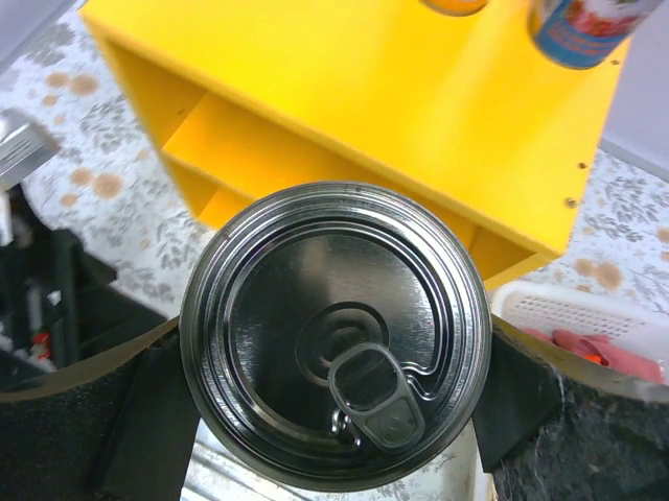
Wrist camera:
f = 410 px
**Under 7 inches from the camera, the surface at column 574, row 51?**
nope

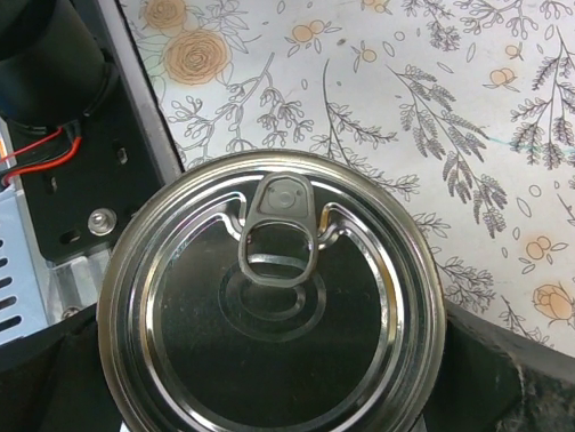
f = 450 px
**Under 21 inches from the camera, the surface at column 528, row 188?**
yep

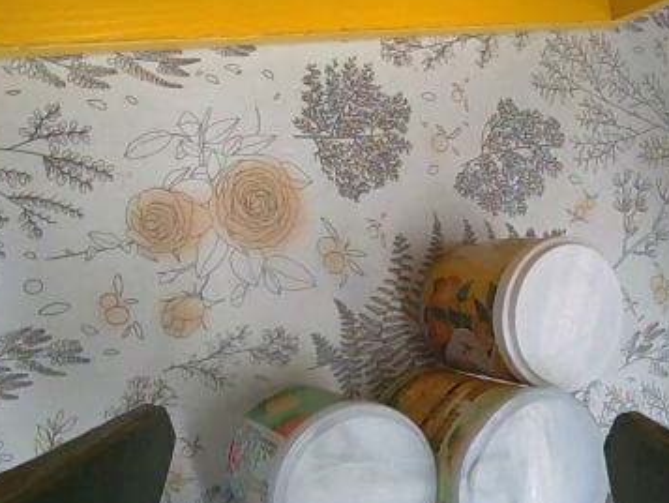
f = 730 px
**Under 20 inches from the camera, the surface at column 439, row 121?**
yep

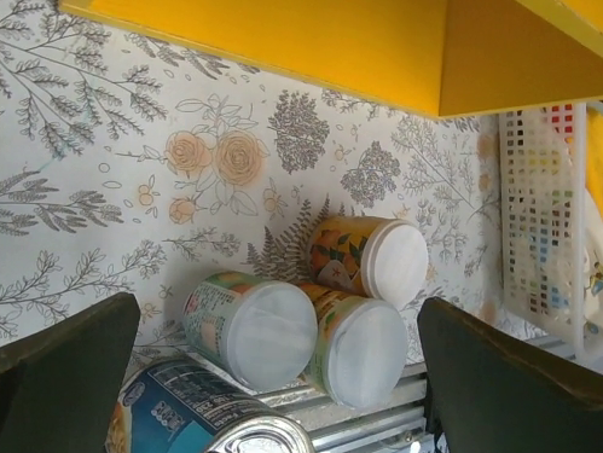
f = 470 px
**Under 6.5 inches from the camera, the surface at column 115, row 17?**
nope

